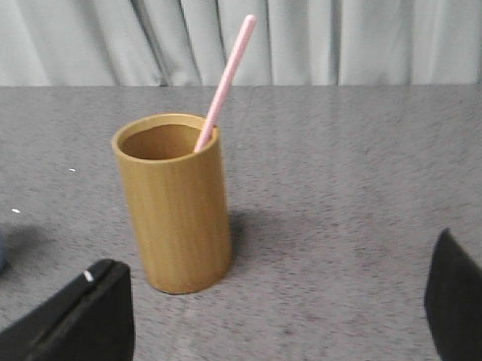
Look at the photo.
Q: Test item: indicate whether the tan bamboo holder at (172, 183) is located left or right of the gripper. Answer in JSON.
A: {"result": "left"}
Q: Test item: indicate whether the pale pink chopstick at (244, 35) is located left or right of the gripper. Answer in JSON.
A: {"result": "left"}
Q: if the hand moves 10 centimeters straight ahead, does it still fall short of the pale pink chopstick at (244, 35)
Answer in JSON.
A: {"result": true}
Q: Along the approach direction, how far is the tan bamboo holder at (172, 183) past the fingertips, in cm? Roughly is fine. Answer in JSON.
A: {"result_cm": 23}
